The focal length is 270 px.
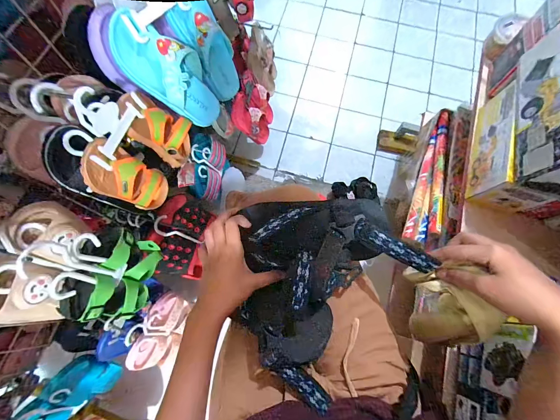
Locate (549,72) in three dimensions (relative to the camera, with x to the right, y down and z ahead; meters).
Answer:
(0.461, -0.236, 0.483)

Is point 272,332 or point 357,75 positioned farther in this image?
point 357,75

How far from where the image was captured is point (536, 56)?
522 millimetres

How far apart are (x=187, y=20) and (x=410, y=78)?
1.327m

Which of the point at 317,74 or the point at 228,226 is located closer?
the point at 228,226

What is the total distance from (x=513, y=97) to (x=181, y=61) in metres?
0.625

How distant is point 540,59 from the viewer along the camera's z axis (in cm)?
50.8

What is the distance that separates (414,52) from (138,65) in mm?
1533

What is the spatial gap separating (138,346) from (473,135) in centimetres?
92.2

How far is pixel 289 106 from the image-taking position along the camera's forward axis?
129.5cm

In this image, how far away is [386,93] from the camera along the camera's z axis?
1357 mm

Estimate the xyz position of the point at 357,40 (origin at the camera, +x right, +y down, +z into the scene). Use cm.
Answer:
(40.8, -90.3, 146.4)

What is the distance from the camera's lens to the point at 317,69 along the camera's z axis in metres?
1.373

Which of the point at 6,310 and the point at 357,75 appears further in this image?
the point at 357,75

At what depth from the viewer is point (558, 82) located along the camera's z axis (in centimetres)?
45.9

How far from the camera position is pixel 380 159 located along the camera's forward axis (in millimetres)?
1229

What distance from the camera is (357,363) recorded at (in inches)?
15.10

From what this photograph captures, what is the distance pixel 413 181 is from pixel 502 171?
0.272m

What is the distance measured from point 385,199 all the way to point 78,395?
115.4cm

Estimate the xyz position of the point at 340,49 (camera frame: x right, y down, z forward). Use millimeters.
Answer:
(315, -839, 1438)

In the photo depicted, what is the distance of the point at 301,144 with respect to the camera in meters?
1.246
